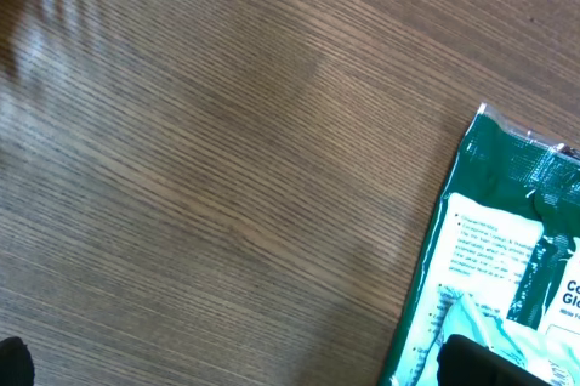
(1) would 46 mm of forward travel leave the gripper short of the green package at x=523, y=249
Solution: Yep
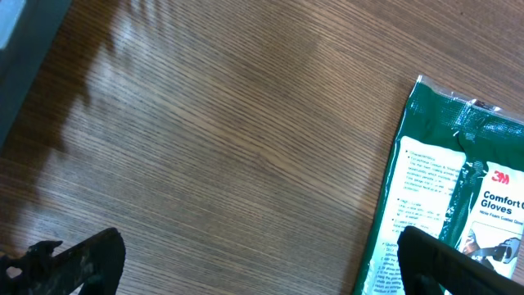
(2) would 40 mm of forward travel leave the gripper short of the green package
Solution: Yep
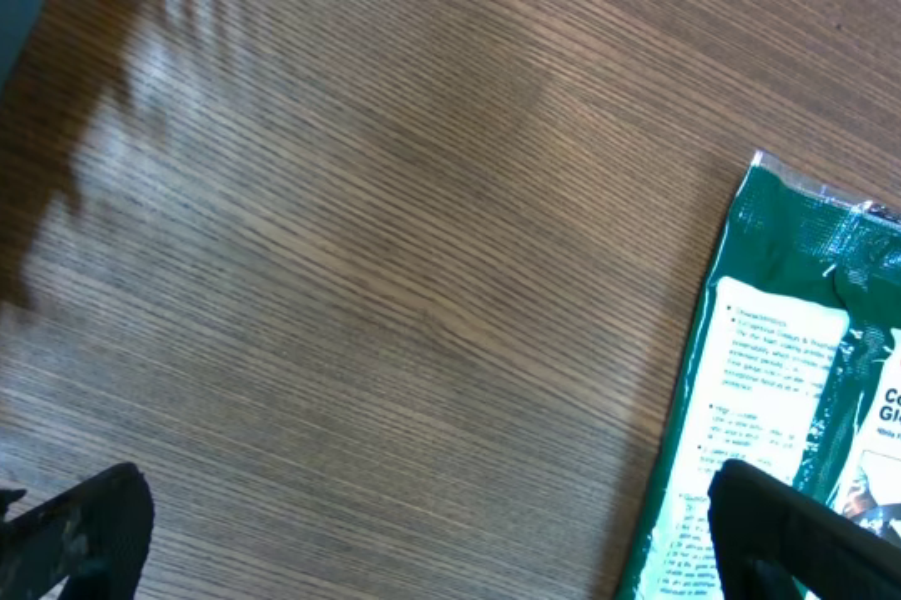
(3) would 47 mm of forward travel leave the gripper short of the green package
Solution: Yep
